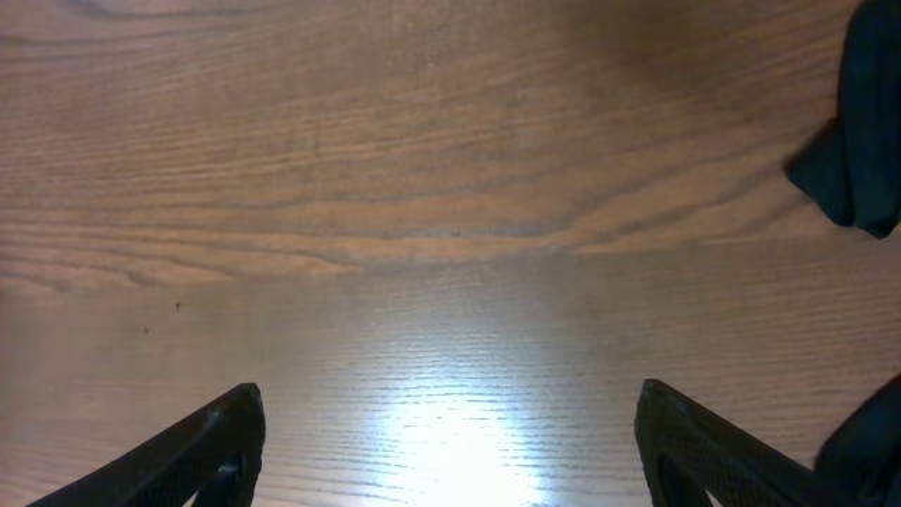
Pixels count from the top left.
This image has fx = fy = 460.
Pointing the TCP at the small dark cloth at 842,169 means moving it in the image up.
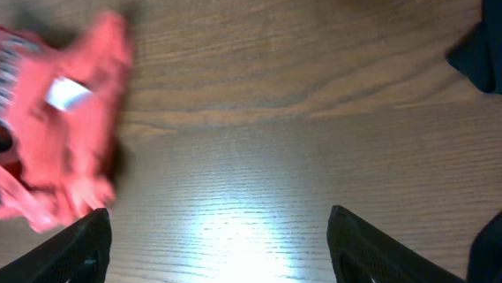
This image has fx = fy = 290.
Pointing the TCP at the small dark cloth at 475,57 means moving it in the image up.
